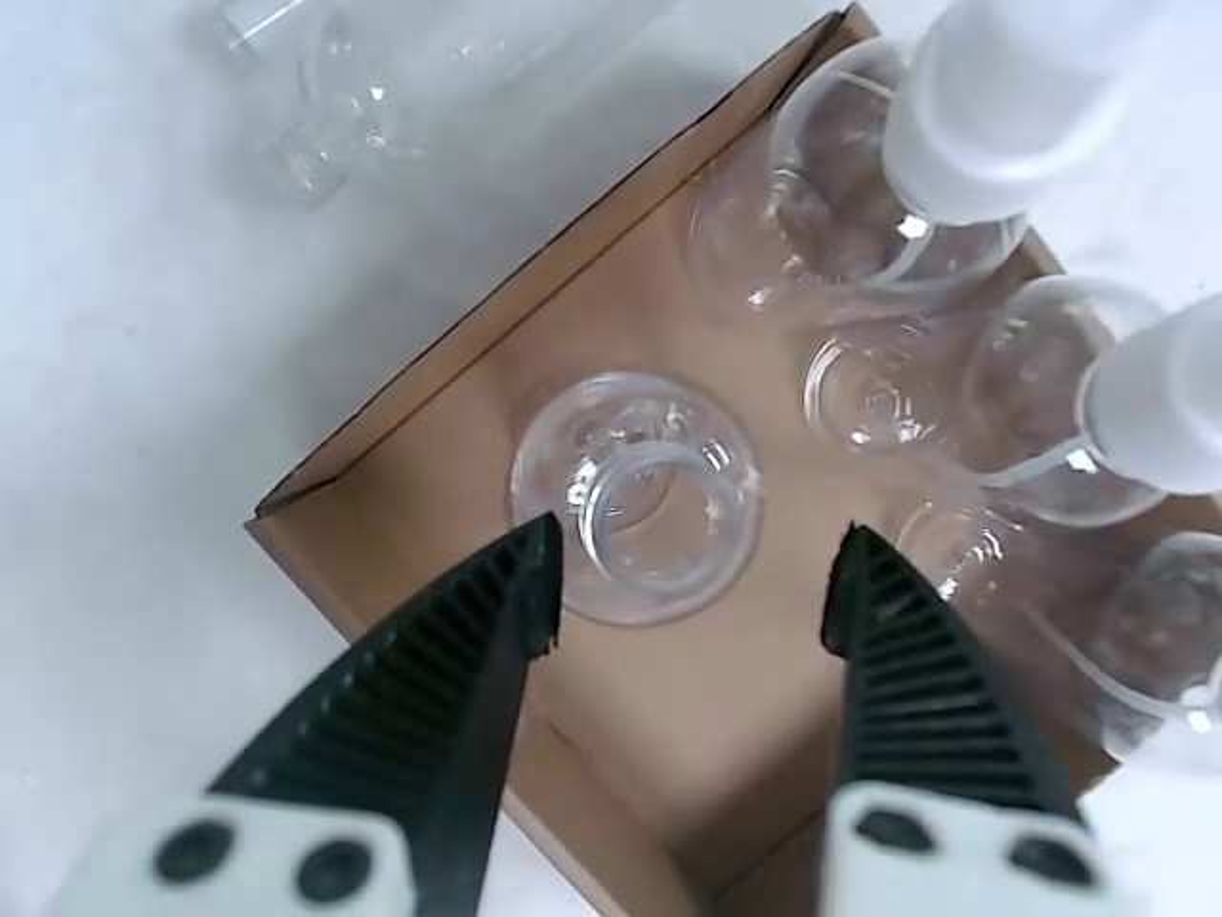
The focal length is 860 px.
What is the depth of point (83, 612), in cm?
21.1
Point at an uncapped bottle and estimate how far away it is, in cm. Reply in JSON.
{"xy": [640, 501], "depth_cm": 22.5}
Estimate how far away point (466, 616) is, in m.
0.116
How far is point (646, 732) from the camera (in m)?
0.229
